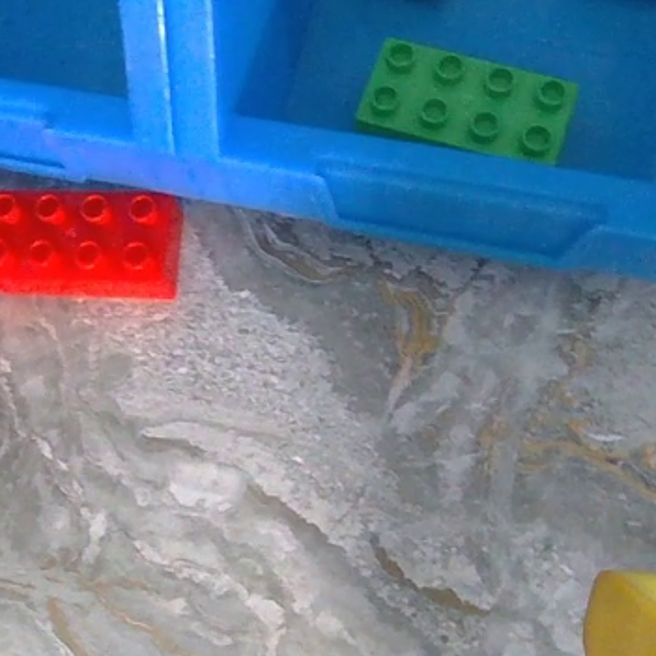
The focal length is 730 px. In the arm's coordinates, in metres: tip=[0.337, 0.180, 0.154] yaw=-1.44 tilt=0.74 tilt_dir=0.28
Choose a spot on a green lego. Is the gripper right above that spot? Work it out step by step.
Green lego: at (428, 94)
Where the gripper would land: (341, 578)
Offset right in the picture ~ 0.035 m
Offset up in the picture ~ 0.146 m
Picture right, in the arm's axes = (cos(yaw), sin(yaw)) = (cos(-1.44), sin(-1.44)) = (0.130, -0.991)
Picture up, in the arm's axes = (-sin(yaw), cos(yaw)) = (0.991, 0.130)
Move = offset right * picture right + offset up * picture up = 0.035 * (0.130, -0.991) + 0.146 * (0.991, 0.130) = (0.149, -0.016) m
Target = tip + move = (0.337, 0.180) + (0.149, -0.016) = (0.486, 0.164) m
Distance to move = sqrt(0.149**2 + (-0.016)**2) = 0.150 m
Lined up (within 0.02 m)? 0.150 >= 0.02, so no
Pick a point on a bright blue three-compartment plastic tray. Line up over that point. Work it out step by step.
Bright blue three-compartment plastic tray: at (163, 38)
Where the gripper would land: (341, 578)
Offset right in the picture ~ -0.033 m
Offset up in the picture ~ 0.127 m
Picture right, in the arm's axes = (cos(yaw), sin(yaw)) = (cos(-1.44), sin(-1.44)) = (0.130, -0.991)
Picture up, in the arm's axes = (-sin(yaw), cos(yaw)) = (0.991, 0.130)
Move = offset right * picture right + offset up * picture up = -0.033 * (0.130, -0.991) + 0.127 * (0.991, 0.130) = (0.122, 0.049) m
Target = tip + move = (0.337, 0.180) + (0.122, 0.049) = (0.459, 0.229) m
Distance to move = sqrt(0.122**2 + 0.049**2) = 0.131 m
Lined up already (within 0.02 m)? 0.131 >= 0.02, so no
